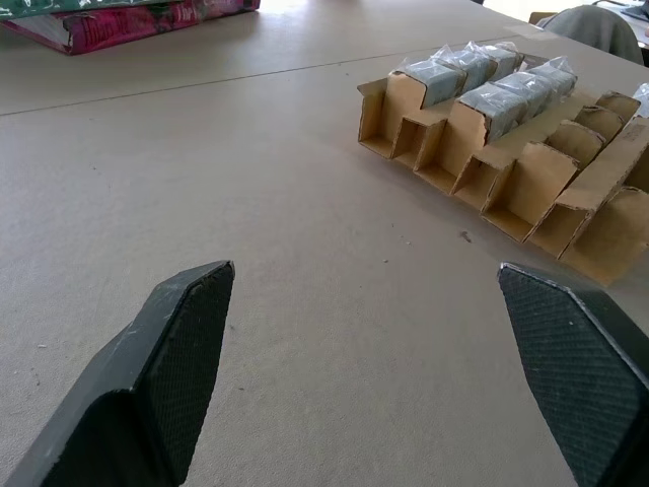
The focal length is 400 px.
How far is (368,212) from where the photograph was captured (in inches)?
8.83

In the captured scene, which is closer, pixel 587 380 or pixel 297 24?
pixel 587 380

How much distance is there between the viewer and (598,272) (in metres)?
0.214

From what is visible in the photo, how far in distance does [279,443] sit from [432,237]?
0.132 m

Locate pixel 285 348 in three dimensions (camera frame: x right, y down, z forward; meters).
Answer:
(-0.017, 0.041, 0.153)

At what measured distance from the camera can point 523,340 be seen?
91 mm

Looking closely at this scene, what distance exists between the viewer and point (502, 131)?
0.786ft

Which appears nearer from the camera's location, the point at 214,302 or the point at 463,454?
the point at 214,302

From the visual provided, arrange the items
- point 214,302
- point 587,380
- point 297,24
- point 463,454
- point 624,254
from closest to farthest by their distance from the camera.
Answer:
1. point 587,380
2. point 214,302
3. point 463,454
4. point 624,254
5. point 297,24

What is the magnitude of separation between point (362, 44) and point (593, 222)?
0.318m

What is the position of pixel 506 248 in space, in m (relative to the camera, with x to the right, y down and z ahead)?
(0.097, 0.004, 0.221)

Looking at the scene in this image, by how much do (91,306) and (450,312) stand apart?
14.8cm

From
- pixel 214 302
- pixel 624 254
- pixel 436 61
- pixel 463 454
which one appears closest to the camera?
pixel 214 302

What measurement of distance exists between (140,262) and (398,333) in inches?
4.48

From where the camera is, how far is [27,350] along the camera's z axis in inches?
5.35

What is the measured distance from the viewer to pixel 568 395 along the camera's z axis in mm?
74

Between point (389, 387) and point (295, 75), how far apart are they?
279mm

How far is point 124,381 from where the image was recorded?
2.28 inches

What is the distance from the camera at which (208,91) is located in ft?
0.981

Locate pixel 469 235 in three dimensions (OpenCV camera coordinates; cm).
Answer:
(7.7, -0.3, 22.3)

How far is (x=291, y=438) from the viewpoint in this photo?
0.129 m

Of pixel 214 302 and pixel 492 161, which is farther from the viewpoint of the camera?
pixel 492 161

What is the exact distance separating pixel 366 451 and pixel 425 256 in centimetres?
10.3
